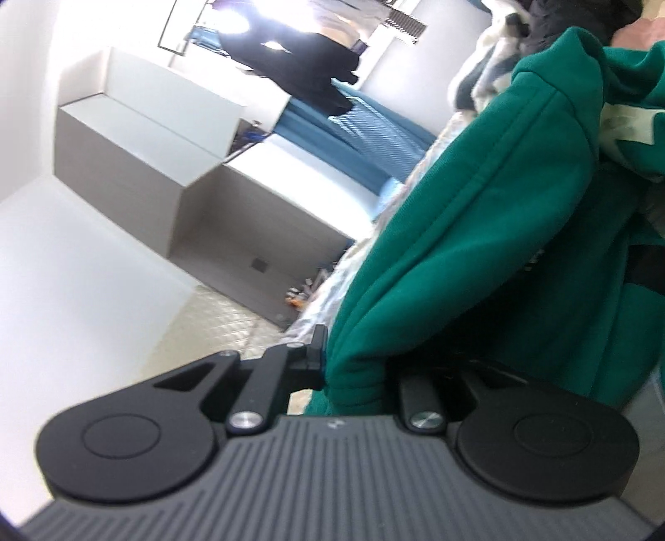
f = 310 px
(1) Say the depth of the spot at (x=304, y=224).
Solution: ~1.67 meters
(2) hey which is further back, the spot at (x=331, y=35) or the spot at (x=198, y=78)
Solution: the spot at (x=198, y=78)
(3) I want to know how far the spot at (x=198, y=78) is from the spot at (x=258, y=92).
Solution: ~0.54 meters
(4) Between the spot at (x=163, y=179) and the spot at (x=182, y=248), how far is it?
Solution: ~0.47 meters
(5) Report the depth difference of the spot at (x=258, y=92) with respect to the spot at (x=182, y=248).
Solution: ~0.38 meters
(6) Who's closer to the camera, the spot at (x=455, y=69) or the spot at (x=163, y=179)?
Solution: the spot at (x=163, y=179)
